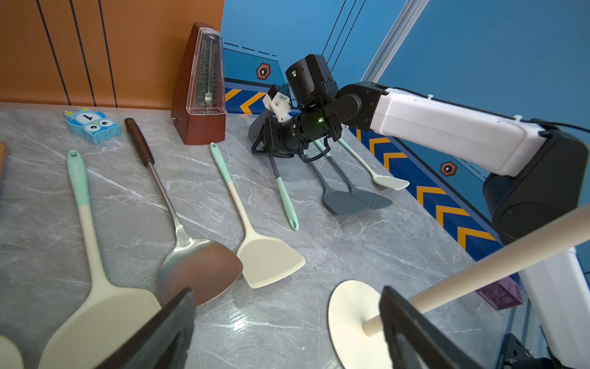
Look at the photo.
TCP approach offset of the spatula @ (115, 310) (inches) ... 3.0
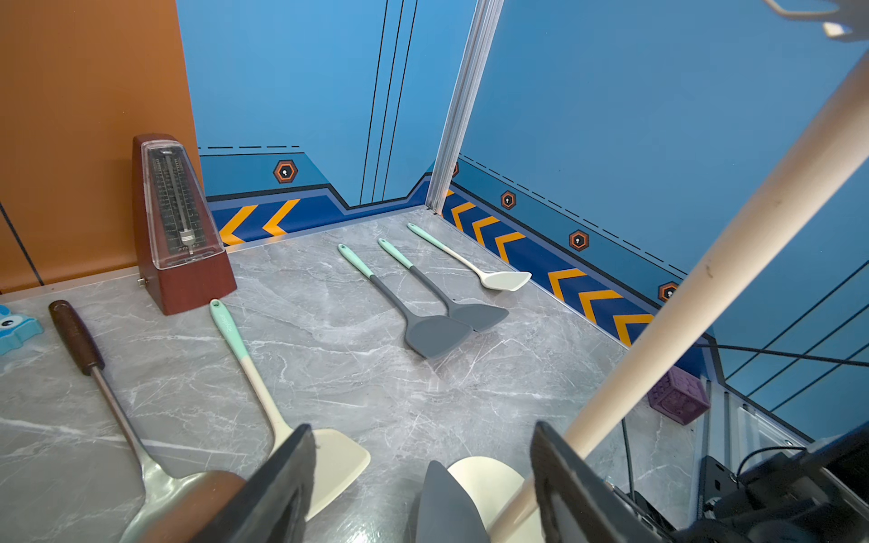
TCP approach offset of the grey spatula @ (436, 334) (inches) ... 12.3
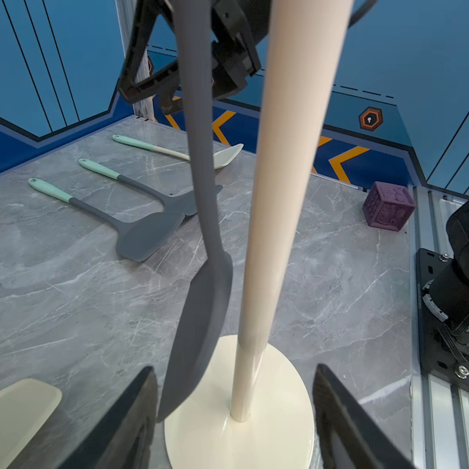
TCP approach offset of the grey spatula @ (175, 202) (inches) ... 14.9
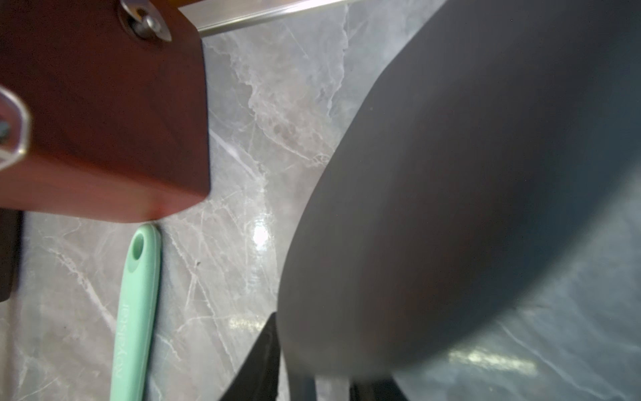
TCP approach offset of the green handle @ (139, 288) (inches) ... 0.8
